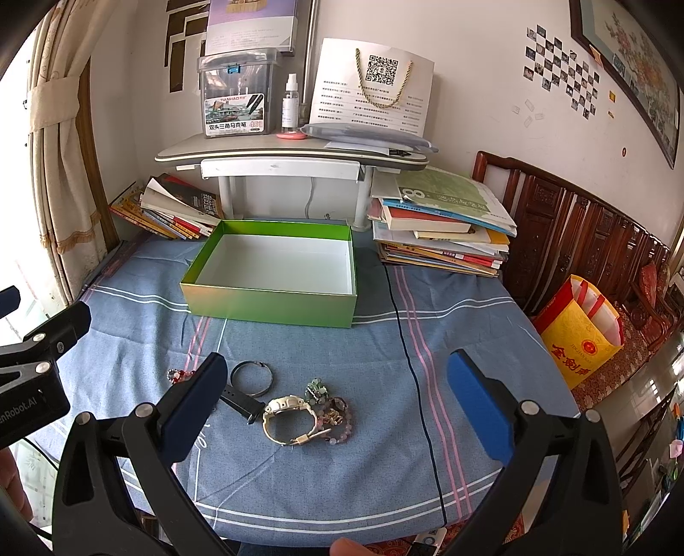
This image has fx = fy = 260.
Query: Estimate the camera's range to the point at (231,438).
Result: 26.0 cm or so.
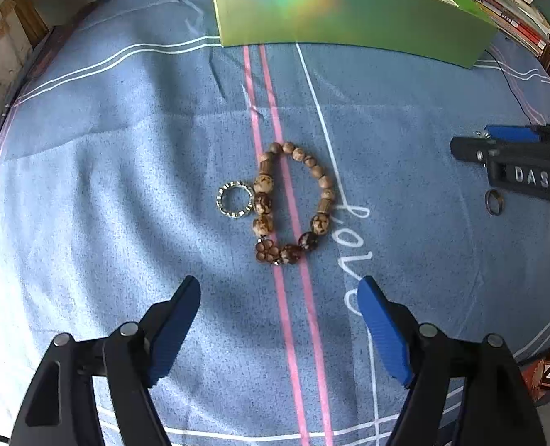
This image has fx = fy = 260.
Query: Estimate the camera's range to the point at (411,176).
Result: 15.2 cm or so.
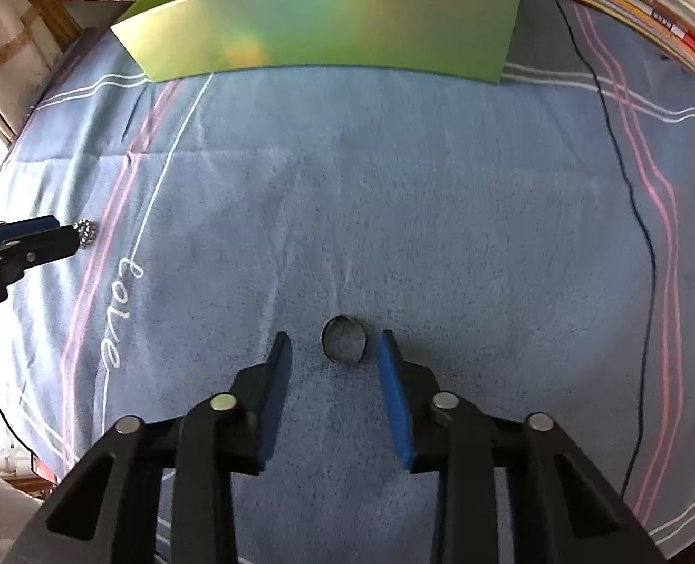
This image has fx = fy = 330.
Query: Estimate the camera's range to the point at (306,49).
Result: 16.6 cm or so.
